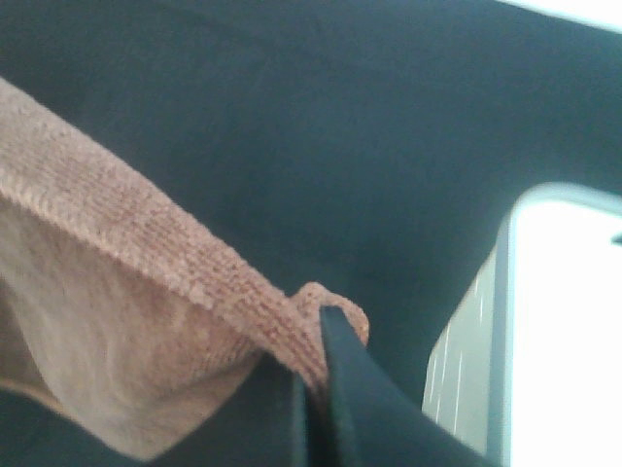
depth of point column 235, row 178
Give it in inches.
about 20.6 in
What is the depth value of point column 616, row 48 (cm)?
about 78.2 cm
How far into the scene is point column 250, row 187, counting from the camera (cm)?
about 51.9 cm
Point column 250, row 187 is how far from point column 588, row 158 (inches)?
about 16.8 in
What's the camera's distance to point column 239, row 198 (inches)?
about 20.0 in
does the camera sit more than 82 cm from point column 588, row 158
no
